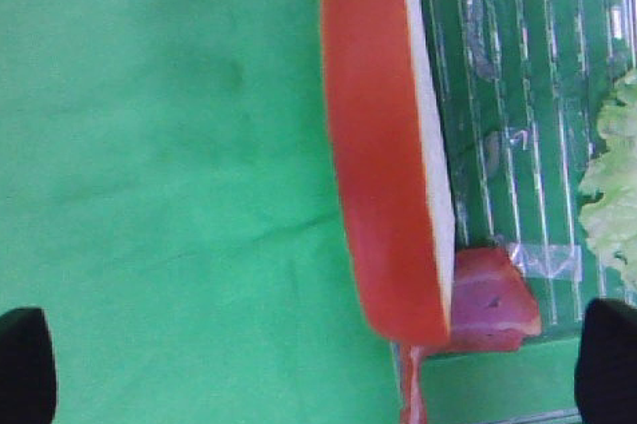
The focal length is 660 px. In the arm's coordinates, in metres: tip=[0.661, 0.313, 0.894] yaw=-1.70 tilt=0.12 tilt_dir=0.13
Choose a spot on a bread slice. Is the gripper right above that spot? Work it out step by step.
Bread slice: pixel (380, 98)
Going straight down, the gripper lands at: (319, 156)
Error right in the image ≈ 0.014 m
Error up in the image ≈ 0.042 m
Image right, in the arm's axes = (cos(yaw), sin(yaw)) = (cos(-1.70), sin(-1.70)) = (-0.129, -0.992)
Image up, in the arm's axes = (-sin(yaw), cos(yaw)) = (0.992, -0.129)
Move = error right × image right + error up × image up = 0.014 × (-0.129, -0.992) + 0.042 × (0.992, -0.129) = (0.040, -0.019) m
Goal = tip + move = (0.661, 0.313) + (0.040, -0.019) = (0.701, 0.294) m
Distance to move = √(0.040² + (-0.019)²) = 0.044 m
Lined up (within 0.02 m)? 0.044 ≥ 0.02, so no
